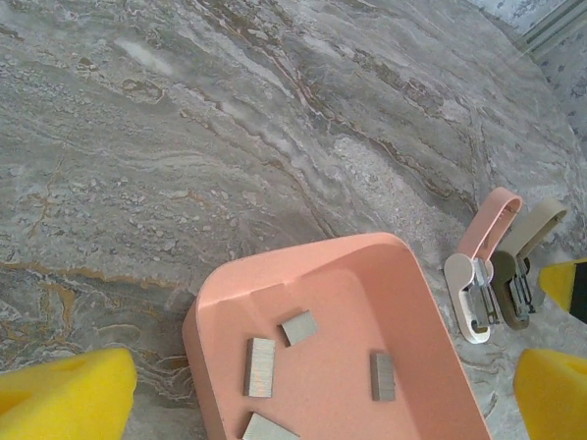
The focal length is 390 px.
* **the stapler @ (467, 269) left or right of hand:** Right
* **forward reach from the gripper tips to the salmon-pink rectangular tray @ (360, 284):** 13.6 cm
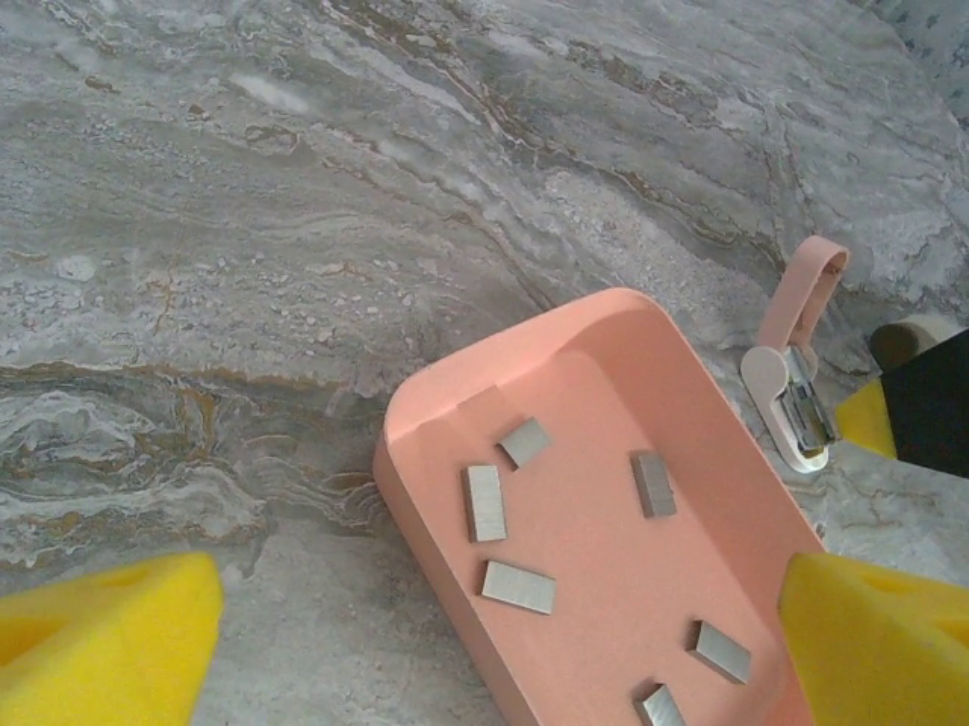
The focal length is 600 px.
* **the salmon plastic tray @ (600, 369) left or right of hand:** Right
* **forward reach from the gripper tips to the salmon plastic tray:** 17.0 cm
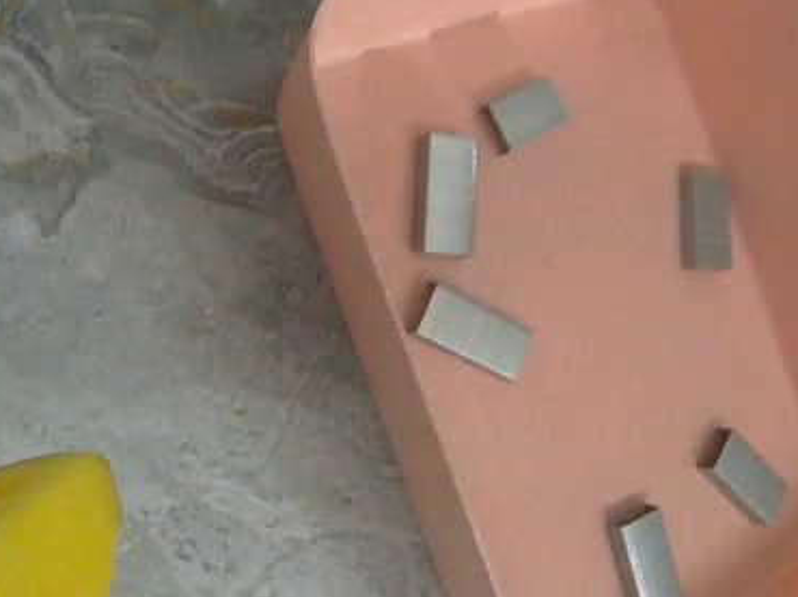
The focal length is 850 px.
* **the salmon plastic tray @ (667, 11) left or right of hand:** Right
* **forward reach from the gripper tips to the salmon plastic tray:** 16.1 cm
